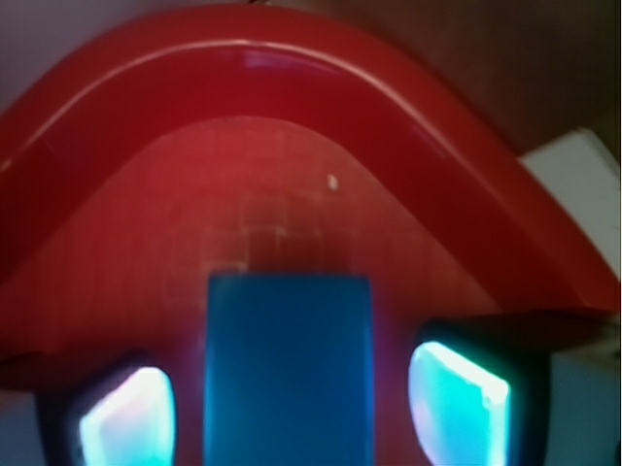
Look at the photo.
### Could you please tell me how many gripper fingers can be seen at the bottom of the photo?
Two gripper fingers

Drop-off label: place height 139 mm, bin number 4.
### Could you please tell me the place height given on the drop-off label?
The place height on the label is 139 mm.

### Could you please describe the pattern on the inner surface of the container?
It has a grid-like pattern of small rectangles, a bit like bricks or a weave.

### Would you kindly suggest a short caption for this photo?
Blue block in a red tray

### How much distance separates the camera from the blue block at (290, 374)? A rough figure will do.
Its depth is about 5 cm.

